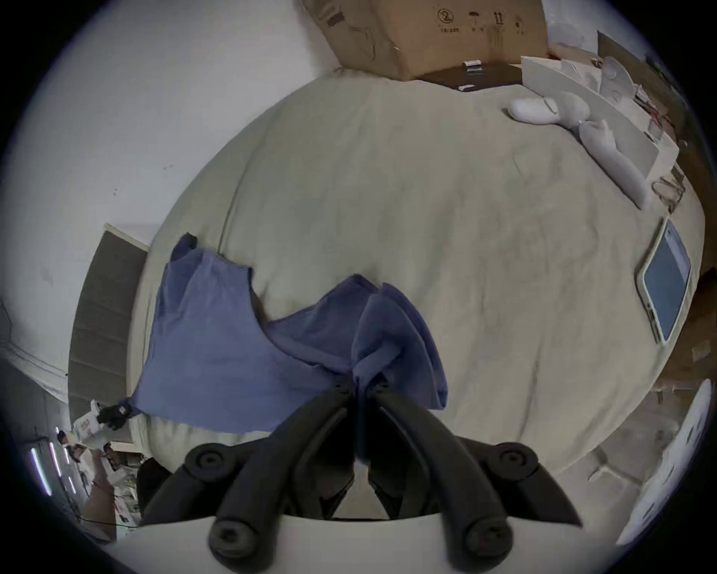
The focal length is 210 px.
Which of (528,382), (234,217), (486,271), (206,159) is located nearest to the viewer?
(528,382)

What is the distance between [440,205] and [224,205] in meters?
0.410

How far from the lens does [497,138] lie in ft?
0.549

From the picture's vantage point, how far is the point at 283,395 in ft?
0.568

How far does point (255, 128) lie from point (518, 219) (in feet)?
2.694

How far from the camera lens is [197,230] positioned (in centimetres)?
39.3

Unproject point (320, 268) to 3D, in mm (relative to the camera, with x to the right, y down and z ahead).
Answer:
(-35, -18, 195)

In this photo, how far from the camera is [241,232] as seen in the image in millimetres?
281

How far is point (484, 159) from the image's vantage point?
6.52 inches

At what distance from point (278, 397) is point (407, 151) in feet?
0.961

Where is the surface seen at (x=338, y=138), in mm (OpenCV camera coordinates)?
(-31, -228, 274)

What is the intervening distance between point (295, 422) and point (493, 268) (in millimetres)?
153

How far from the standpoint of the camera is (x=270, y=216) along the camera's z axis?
26.0 centimetres

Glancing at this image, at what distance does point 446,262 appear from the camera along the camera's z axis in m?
0.150

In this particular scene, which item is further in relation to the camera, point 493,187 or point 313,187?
point 313,187

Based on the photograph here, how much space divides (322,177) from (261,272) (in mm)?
141

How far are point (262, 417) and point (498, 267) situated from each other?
25.0 cm

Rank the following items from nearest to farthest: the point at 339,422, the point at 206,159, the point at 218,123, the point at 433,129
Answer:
the point at 339,422 < the point at 433,129 < the point at 218,123 < the point at 206,159

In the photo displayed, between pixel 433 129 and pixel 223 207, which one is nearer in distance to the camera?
pixel 433 129

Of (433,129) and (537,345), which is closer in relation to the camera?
(537,345)

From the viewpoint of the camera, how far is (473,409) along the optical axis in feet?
0.357

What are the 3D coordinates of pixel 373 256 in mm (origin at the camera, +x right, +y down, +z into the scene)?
(13, -26, 177)

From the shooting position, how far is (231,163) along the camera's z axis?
0.478 m
